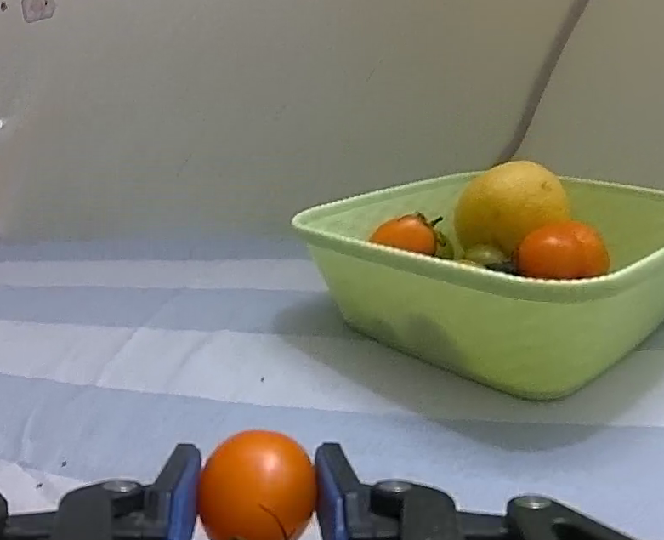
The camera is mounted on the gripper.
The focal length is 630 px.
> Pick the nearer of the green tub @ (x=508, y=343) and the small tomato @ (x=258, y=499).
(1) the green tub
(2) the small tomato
(2) the small tomato
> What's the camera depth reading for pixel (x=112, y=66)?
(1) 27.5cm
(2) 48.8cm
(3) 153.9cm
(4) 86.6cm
(2) 48.8cm
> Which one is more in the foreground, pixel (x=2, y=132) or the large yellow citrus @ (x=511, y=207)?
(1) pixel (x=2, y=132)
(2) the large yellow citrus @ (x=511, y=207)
(2) the large yellow citrus @ (x=511, y=207)
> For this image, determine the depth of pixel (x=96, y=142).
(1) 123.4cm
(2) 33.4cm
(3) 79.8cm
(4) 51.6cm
(4) 51.6cm
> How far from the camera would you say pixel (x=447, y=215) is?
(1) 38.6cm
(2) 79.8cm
(1) 38.6cm
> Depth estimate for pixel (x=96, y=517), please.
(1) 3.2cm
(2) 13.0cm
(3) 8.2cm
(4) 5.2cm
(3) 8.2cm
